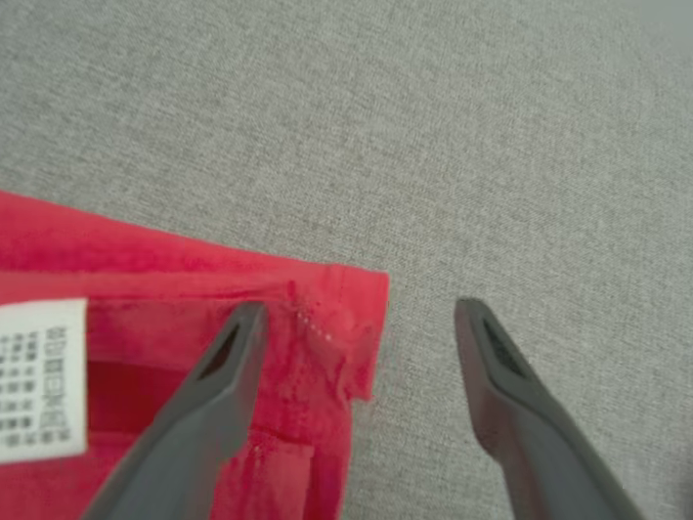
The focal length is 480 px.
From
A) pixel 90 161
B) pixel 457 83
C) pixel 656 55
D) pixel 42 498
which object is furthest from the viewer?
pixel 656 55

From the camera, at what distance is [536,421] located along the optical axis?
7.4 cm

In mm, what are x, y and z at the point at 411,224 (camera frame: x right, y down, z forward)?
(21, -12, 164)

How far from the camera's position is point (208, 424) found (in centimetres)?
7.7

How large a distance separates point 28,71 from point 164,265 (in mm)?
73

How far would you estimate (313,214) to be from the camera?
153mm

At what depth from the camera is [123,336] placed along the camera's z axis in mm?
114

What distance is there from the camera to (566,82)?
0.216 metres

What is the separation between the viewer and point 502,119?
0.633 feet

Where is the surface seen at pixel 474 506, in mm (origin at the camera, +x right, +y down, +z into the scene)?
(38, 74, 143)

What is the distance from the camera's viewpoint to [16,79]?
135 mm

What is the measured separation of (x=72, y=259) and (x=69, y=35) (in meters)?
0.074

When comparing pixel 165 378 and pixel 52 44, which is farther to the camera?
pixel 52 44

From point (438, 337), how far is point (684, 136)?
17.6 cm

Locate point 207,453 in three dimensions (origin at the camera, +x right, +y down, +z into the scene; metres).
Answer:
(-0.022, 0.031, 0.075)

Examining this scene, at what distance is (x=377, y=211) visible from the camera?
161 millimetres

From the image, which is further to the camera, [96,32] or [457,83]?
[457,83]

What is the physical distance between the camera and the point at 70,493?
0.106 metres

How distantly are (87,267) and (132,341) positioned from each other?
0.022 metres

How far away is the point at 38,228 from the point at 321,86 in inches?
3.91

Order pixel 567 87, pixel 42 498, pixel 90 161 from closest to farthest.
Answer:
pixel 42 498, pixel 90 161, pixel 567 87

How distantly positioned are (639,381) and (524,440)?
0.132 meters

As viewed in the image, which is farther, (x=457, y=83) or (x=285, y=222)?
(x=457, y=83)
